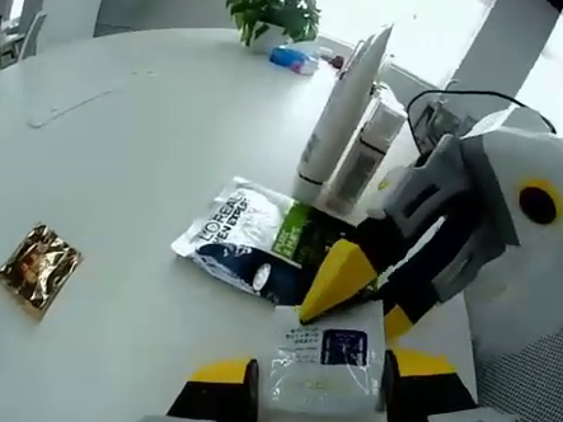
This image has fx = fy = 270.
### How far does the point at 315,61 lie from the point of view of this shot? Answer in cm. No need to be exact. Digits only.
81

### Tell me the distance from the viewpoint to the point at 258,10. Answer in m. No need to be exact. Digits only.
0.77

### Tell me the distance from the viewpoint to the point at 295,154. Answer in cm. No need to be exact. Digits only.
35

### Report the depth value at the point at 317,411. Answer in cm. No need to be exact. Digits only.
9

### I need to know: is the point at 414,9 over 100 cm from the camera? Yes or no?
Yes

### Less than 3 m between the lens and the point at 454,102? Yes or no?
Yes

